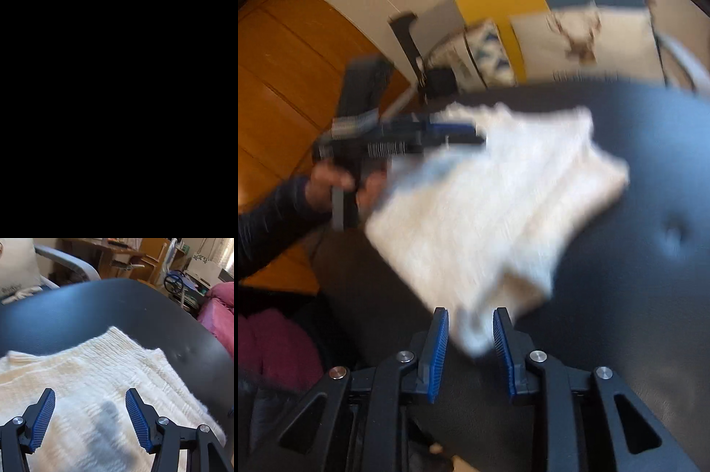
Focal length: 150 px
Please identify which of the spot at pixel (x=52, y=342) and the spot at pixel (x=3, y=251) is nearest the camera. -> the spot at pixel (x=52, y=342)
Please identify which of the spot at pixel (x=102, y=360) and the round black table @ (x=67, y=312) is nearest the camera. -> the spot at pixel (x=102, y=360)
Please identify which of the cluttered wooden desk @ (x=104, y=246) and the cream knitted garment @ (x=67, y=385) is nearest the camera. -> the cream knitted garment
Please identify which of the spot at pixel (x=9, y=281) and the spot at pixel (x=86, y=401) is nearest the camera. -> the spot at pixel (x=86, y=401)
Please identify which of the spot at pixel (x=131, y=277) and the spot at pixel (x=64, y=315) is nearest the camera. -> the spot at pixel (x=64, y=315)
